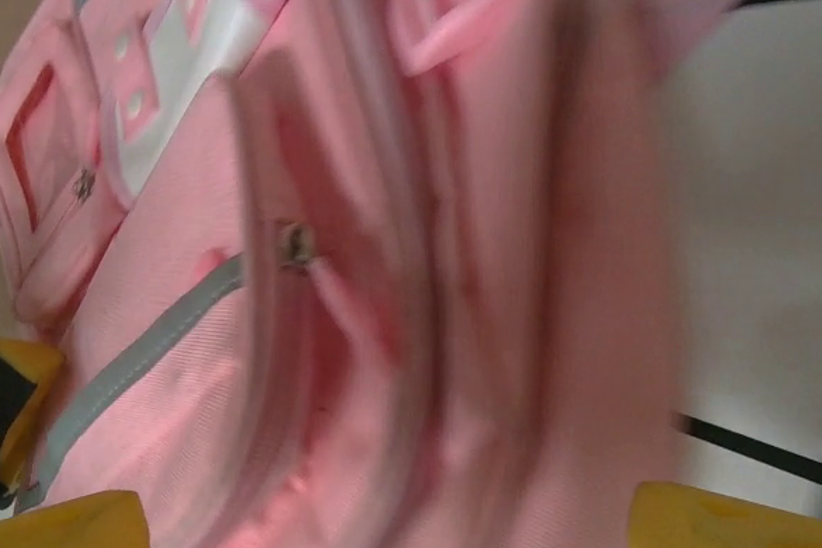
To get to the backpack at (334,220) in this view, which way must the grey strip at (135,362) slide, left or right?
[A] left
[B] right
B
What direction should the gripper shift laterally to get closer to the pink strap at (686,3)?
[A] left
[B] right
B
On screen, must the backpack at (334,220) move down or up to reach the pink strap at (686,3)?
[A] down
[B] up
B
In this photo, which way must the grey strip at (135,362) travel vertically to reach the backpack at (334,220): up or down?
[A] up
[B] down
A
